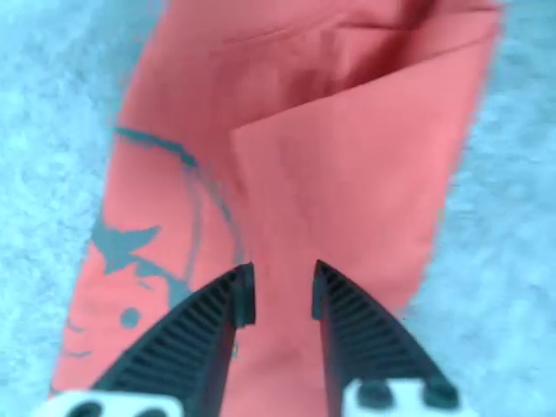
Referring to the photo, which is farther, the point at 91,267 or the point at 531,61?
the point at 91,267

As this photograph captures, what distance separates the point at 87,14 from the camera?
0.507ft

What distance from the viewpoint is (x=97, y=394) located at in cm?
7.4

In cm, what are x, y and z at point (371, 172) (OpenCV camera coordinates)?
(3.7, -1.4, 15.4)

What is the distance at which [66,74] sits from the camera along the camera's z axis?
0.161 metres

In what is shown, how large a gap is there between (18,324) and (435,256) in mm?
197

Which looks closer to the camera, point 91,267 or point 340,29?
point 340,29

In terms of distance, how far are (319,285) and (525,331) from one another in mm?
109

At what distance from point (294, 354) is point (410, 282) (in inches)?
2.38

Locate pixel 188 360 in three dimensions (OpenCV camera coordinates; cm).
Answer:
(-2.0, 3.4, 8.7)

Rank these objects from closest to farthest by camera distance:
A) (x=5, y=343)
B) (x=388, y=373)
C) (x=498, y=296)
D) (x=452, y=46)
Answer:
(x=388, y=373) → (x=452, y=46) → (x=498, y=296) → (x=5, y=343)

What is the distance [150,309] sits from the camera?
181 millimetres

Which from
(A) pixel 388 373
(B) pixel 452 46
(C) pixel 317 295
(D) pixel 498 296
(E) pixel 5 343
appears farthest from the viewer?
(E) pixel 5 343

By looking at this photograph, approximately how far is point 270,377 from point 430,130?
0.129m

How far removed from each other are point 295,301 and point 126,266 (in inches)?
3.06

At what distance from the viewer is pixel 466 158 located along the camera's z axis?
0.506 ft

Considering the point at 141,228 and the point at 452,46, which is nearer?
the point at 452,46

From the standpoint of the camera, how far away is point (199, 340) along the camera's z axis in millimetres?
94

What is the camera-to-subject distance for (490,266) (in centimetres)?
16.4

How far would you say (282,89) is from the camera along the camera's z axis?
15.3 cm

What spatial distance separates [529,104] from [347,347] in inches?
4.75

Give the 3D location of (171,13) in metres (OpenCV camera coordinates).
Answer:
(-0.040, -0.075, 0.151)

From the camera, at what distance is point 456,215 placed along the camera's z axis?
0.525ft
